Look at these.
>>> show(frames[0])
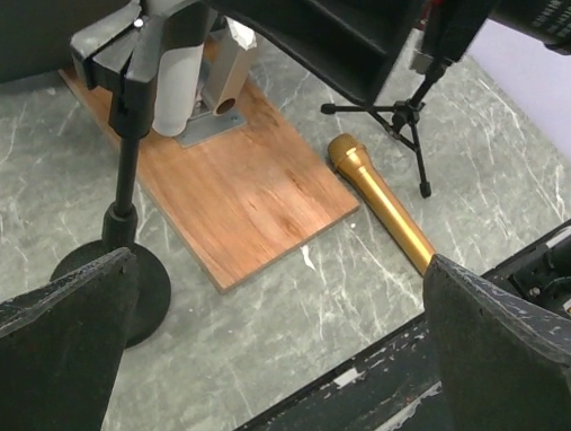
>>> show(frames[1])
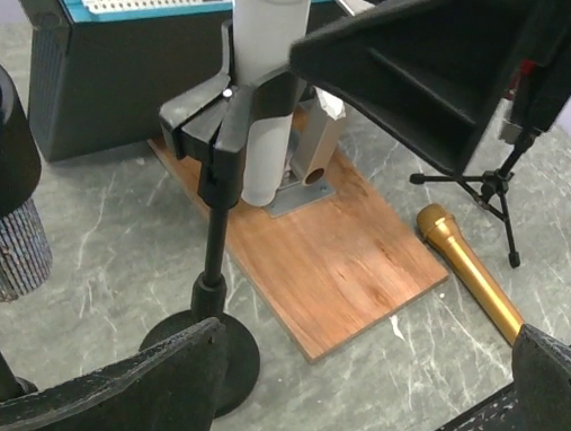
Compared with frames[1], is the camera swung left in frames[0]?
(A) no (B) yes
A

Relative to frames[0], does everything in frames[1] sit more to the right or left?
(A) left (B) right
B

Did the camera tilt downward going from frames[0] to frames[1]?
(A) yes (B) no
B

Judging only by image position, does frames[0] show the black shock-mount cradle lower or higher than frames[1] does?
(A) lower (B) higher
B

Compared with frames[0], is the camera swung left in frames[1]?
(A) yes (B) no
A

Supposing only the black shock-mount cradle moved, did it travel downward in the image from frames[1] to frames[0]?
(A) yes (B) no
B

